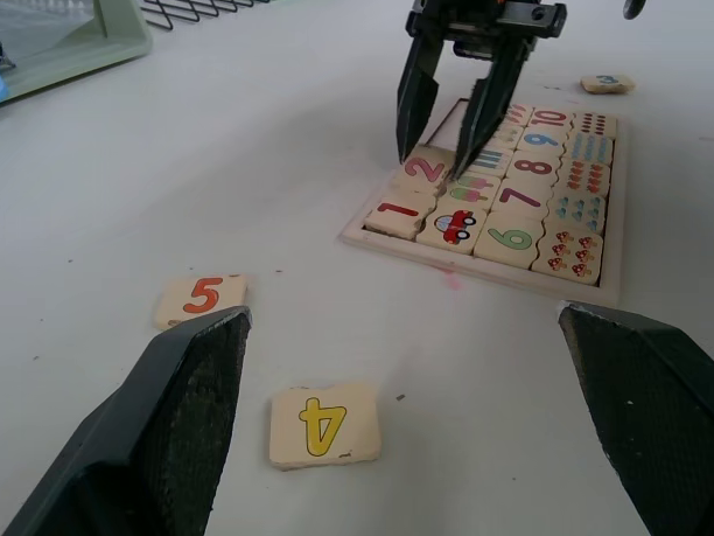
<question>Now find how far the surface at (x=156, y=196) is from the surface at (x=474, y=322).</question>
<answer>19.0 cm</answer>
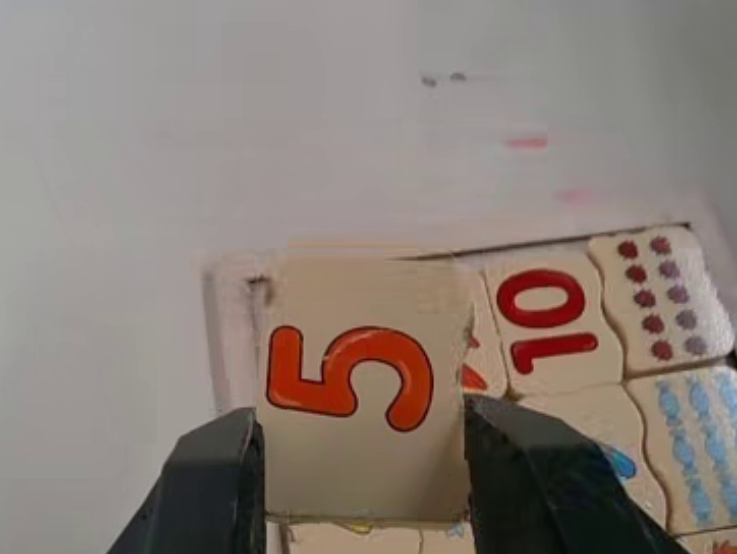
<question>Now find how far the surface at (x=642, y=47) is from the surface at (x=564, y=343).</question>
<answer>9.8 cm</answer>
